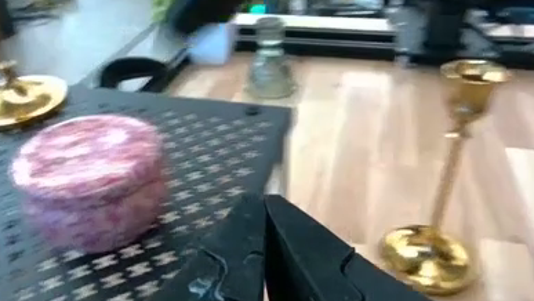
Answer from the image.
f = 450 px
Q1. Measuring sideways from the red-and-white patterned lid, which edge of the frame, right or left, could a ruler reach only in the longest distance?
A1. right

Q2. After mirroring the image left-to-right, which would appear higher, the tall gold candlestick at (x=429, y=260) or the red-and-white patterned lid?
A2. the red-and-white patterned lid

Q3. Reading the scene right to left like a line of text, which comes first, the tall gold candlestick or the red-and-white patterned lid?
A3. the tall gold candlestick

Q4. Cropping slivers off the image's lower edge, which object is lost sooner, the red-and-white patterned lid or the tall gold candlestick?
A4. the tall gold candlestick

Q5. If this photo were cropped to just its left half, would most of the tall gold candlestick survive the crop?
A5. no

